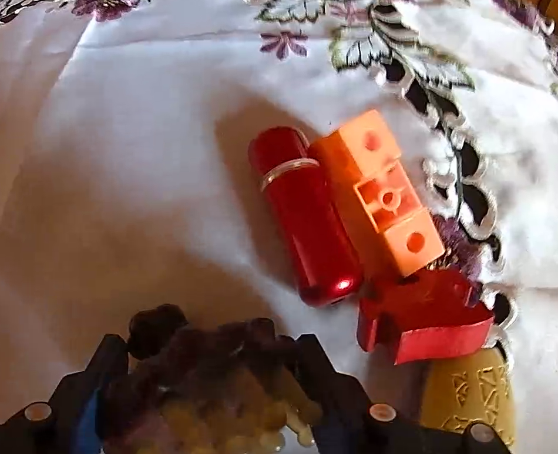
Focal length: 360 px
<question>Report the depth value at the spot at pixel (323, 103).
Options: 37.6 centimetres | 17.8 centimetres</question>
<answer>17.8 centimetres</answer>
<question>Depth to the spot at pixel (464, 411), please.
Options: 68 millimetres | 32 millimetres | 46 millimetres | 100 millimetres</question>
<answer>100 millimetres</answer>
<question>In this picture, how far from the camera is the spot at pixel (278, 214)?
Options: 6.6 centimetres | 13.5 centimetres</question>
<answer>13.5 centimetres</answer>
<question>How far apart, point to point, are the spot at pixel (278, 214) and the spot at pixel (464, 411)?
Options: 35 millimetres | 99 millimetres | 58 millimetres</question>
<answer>99 millimetres</answer>
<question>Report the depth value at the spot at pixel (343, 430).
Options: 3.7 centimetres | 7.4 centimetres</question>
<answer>7.4 centimetres</answer>
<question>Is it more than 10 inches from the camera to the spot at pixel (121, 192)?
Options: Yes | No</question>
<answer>No</answer>
